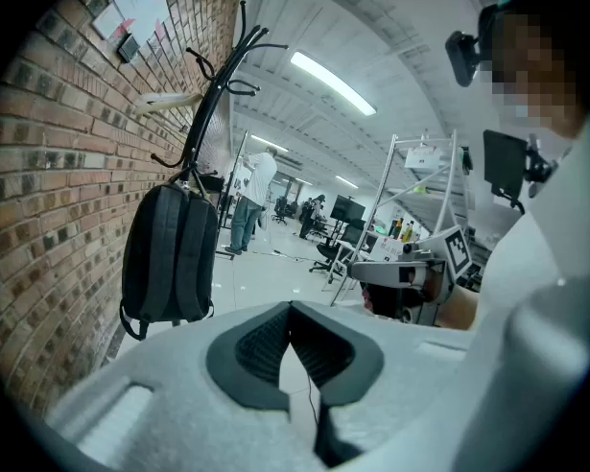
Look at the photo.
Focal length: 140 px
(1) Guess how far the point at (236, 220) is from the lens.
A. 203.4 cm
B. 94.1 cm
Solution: A.
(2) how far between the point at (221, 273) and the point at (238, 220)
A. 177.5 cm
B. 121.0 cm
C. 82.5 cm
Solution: C.
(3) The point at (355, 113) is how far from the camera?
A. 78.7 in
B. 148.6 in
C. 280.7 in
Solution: A.
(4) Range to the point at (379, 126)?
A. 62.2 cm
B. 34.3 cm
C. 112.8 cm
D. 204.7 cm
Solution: D.
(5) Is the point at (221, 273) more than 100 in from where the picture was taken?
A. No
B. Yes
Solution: A.
